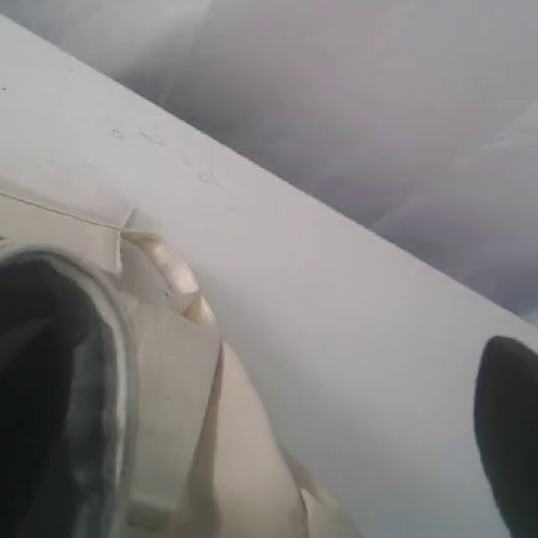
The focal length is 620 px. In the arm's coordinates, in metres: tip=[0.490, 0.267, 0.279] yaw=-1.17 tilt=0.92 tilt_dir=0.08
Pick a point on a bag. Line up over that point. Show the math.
Bag: at (58, 400)
Spot straight below the gripper: (104, 469)
Error right in the picture ≈ -0.037 m
Error up in the picture ≈ -0.006 m, ignoring height (the point only appears above the landing spot because of the viewpoint)
Picture right, in the arm's axes = (cos(yaw), sin(yaw)) = (cos(-1.17), sin(-1.17)) = (0.390, -0.921)
Picture up, in the arm's axes = (-sin(yaw), cos(yaw)) = (0.921, 0.390)
Move = error right * picture right + error up * picture up = -0.037 * (0.390, -0.921) + (-0.006) * (0.921, 0.390) = (-0.020, 0.032) m
Goal = tip + move = (0.490, 0.267) + (-0.020, 0.032) = (0.470, 0.299) m
Distance to move = sqrt((-0.020)^2 + 0.032^2) = 0.038 m
Lined up already (within 0.02 m)? 0.038 >= 0.02, so no
